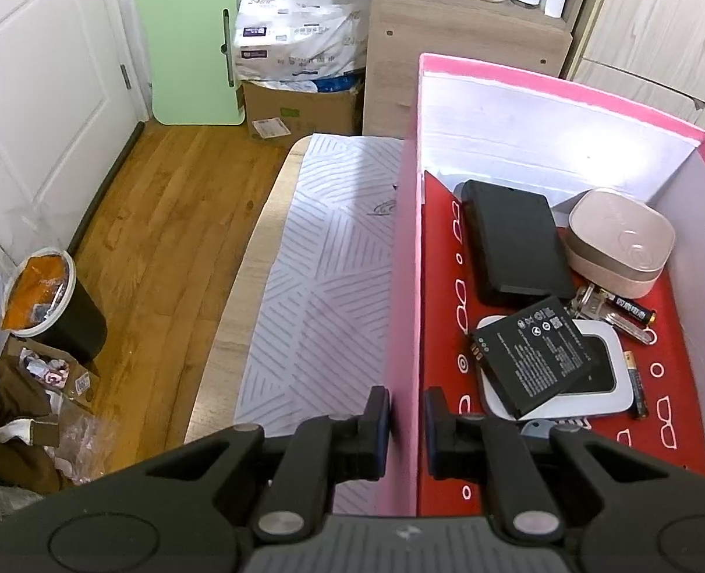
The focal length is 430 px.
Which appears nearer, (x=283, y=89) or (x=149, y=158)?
(x=283, y=89)

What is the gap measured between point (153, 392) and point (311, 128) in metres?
0.809

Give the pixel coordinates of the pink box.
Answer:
[404,286]

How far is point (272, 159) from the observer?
1.271m

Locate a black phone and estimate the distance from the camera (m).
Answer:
[513,242], 0.246 m

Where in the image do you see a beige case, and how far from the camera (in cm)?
[621, 239], 23.7 cm

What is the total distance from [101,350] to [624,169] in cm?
110.4

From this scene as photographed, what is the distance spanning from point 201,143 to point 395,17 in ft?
2.530

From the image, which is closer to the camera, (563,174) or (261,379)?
(261,379)

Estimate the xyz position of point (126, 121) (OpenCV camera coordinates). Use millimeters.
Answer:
(-772, -539, 1257)

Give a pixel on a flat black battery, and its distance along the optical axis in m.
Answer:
(537, 356), 0.205 m

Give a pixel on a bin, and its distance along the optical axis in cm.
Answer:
[50, 309], 77.3 cm

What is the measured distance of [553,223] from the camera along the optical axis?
0.260 metres

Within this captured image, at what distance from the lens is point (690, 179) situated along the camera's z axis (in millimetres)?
225

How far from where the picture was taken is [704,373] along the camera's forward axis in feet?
0.662

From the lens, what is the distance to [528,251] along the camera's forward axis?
244mm

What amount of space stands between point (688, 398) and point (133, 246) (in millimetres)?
1235

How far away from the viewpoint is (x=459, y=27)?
79.8cm

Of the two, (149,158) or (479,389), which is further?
(149,158)

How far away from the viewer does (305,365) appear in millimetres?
237

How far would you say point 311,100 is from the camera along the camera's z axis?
1.124m

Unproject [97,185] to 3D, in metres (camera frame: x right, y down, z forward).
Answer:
(-0.799, -0.305, 1.171)
